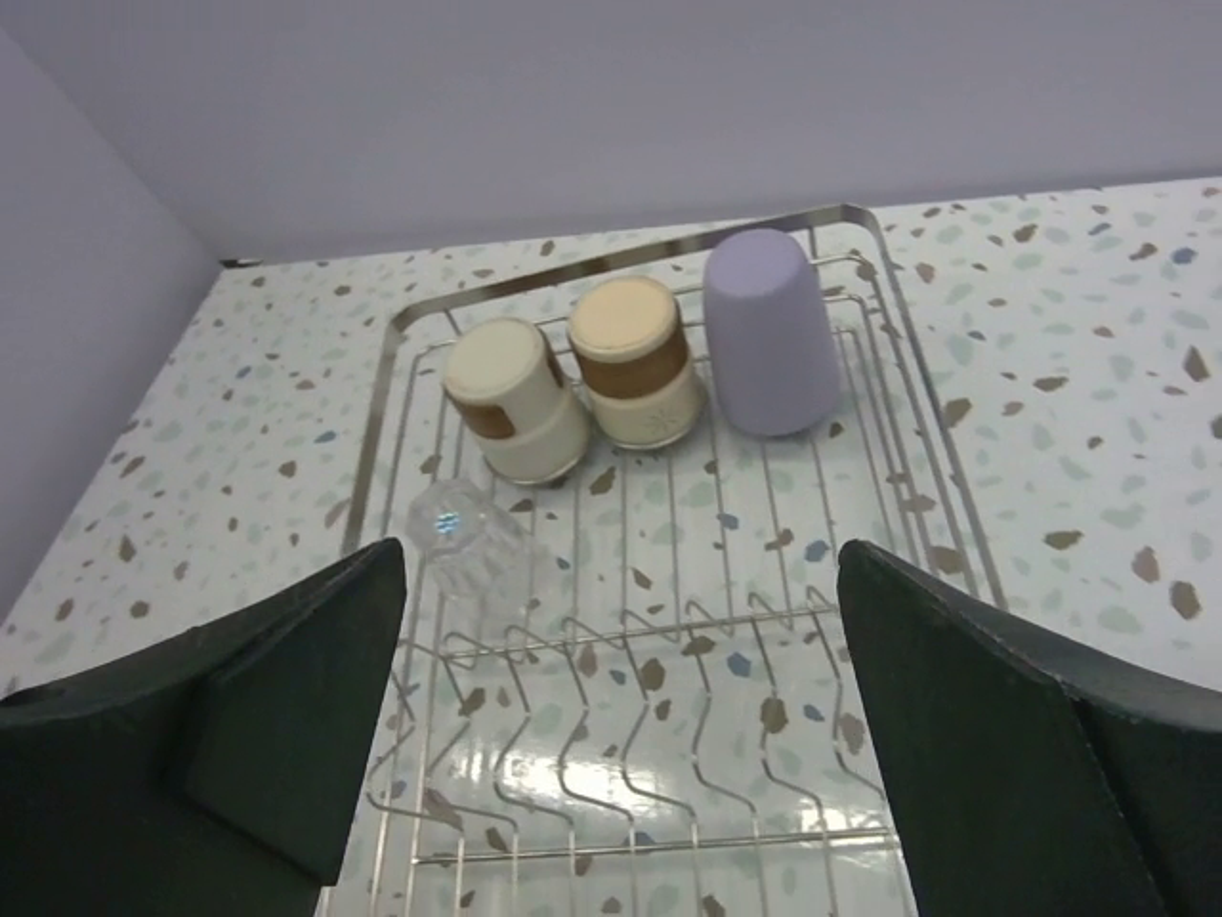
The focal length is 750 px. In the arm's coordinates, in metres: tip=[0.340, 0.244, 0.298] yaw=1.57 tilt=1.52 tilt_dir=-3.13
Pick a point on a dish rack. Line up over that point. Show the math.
Dish rack: pixel (646, 746)
Going straight down, the gripper lands at: (784, 836)
Gap right in the picture ≈ -0.068 m
Gap up in the picture ≈ 0.049 m
Picture right, in the arm's axes = (cos(yaw), sin(yaw)) = (cos(1.57), sin(1.57)) = (0.001, 1.000)
Picture up, in the arm's axes = (-sin(yaw), cos(yaw)) = (-1.000, 0.001)
Move = gap right · picture right + gap up · picture up = -0.068 · (0.001, 1.000) + 0.049 · (-1.000, 0.001) = (-0.049, -0.068) m
New position = tip + move = (0.340, 0.244) + (-0.049, -0.068) = (0.291, 0.176) m
Distance to move = √((-0.049)² + (-0.068)²) = 0.084 m
Lined up already (within 0.02 m)? 0.084 ≥ 0.02, so no
